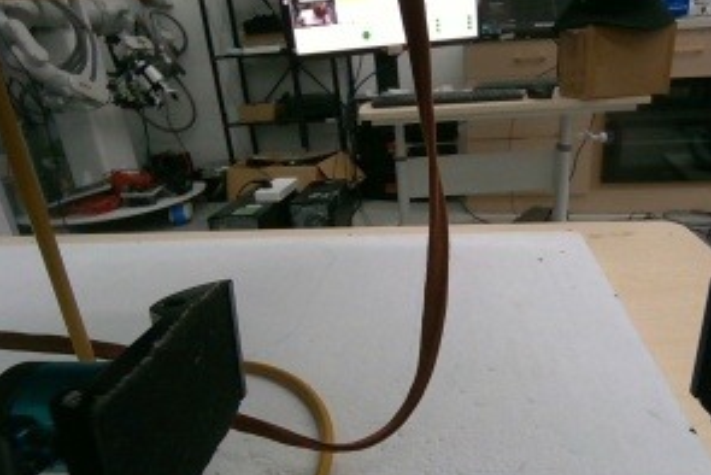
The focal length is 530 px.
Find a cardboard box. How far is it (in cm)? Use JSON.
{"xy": [613, 59], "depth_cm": 139.4}
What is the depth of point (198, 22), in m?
3.23
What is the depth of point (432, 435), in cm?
23.3
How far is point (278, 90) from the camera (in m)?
3.49
